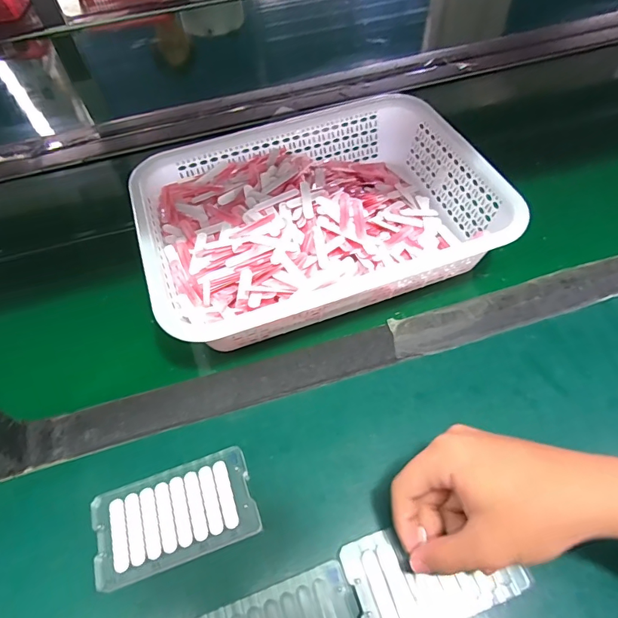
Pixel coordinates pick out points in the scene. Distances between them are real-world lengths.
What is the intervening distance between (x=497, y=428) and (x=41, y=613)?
383 mm

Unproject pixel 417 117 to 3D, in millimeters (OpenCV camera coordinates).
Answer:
(132, -233, 526)

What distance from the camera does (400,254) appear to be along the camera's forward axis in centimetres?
47.0

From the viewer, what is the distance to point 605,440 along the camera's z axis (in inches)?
14.45

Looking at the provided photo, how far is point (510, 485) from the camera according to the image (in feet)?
0.823

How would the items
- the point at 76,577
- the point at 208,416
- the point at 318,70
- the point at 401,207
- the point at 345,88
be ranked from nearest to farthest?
1. the point at 76,577
2. the point at 208,416
3. the point at 401,207
4. the point at 345,88
5. the point at 318,70

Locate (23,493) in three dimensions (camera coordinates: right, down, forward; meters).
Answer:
(-0.238, 0.154, 0.361)

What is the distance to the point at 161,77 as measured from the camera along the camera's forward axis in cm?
202.0

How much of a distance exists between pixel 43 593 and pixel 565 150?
894mm

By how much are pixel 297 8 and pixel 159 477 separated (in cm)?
94.2

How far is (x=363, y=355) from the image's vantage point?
418 millimetres

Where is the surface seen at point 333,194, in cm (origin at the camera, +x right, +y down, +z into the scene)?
(2.6, -12.2, 46.0)

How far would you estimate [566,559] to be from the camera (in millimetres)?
313

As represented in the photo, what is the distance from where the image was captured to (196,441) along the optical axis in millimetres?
377

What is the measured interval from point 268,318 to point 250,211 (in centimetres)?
13.1

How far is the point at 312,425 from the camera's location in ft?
1.244

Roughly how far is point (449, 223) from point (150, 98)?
2.001m

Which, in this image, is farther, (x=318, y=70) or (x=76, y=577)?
(x=318, y=70)

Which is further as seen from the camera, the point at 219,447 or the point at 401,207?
the point at 401,207

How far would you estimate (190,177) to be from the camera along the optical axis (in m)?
0.511

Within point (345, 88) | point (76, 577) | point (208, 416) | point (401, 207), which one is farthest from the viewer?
point (345, 88)

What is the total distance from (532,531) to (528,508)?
12 millimetres
